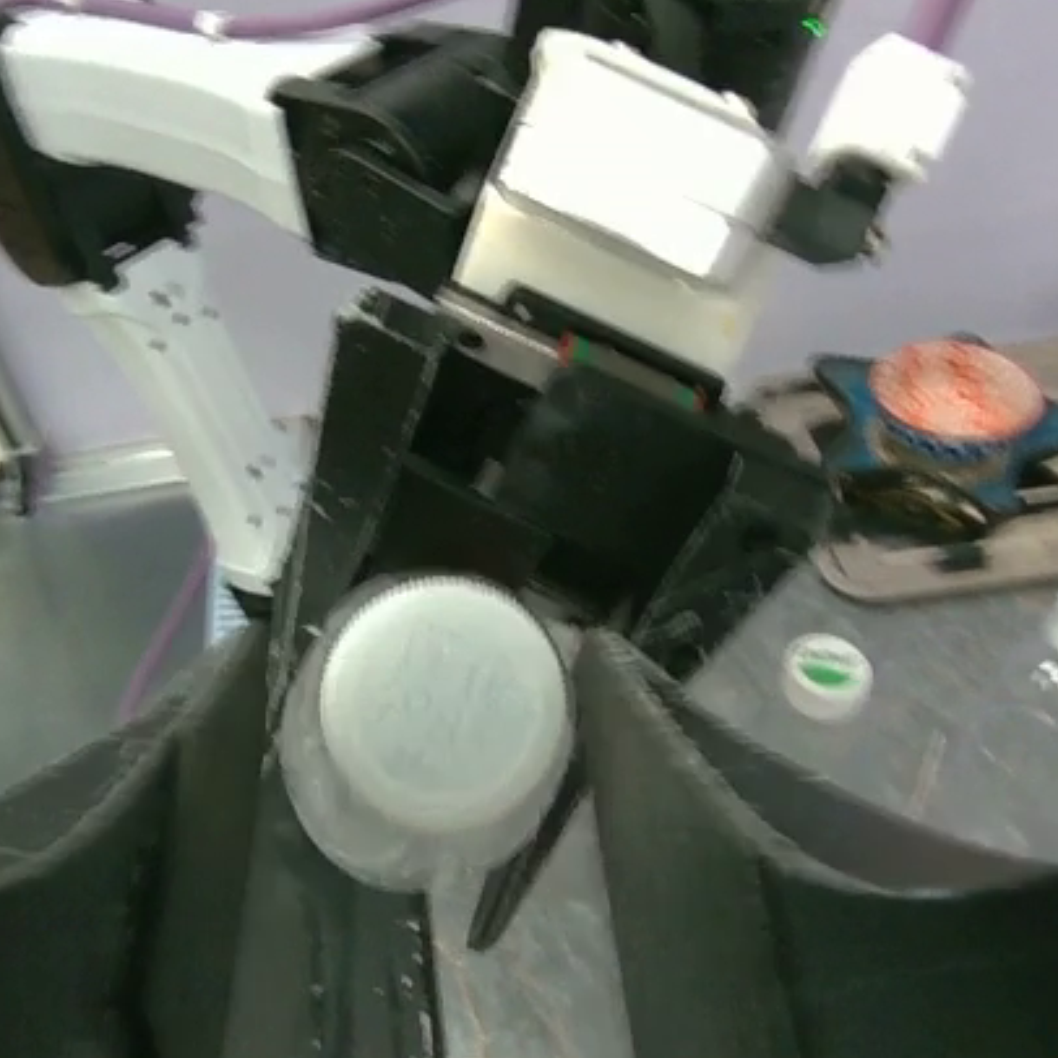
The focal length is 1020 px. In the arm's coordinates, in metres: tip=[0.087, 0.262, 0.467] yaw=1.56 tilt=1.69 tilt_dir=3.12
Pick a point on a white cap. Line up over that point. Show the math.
White cap: pixel (827, 671)
Going straight down, the gripper lands: below the image
Gap right in the image ≈ 0.136 m
Gap up in the image ≈ 0.162 m
Image right, in the arm's axes = (cos(yaw), sin(yaw)) = (cos(1.56), sin(1.56)) = (0.011, 1.000)
Image up, in the arm's axes = (-sin(yaw), cos(yaw)) = (-1.000, 0.011)
Move = gap right * image right + gap up * image up = 0.136 * (0.011, 1.000) + 0.162 * (-1.000, 0.011) = (-0.161, 0.138) m
Goal = tip + move = (0.087, 0.262) + (-0.161, 0.138) = (-0.074, 0.400) m
Length of the move = sqrt((-0.161)^2 + 0.138^2) = 0.212 m
Lined up before moving (within 0.02 m)? 0.212 >= 0.02, so no
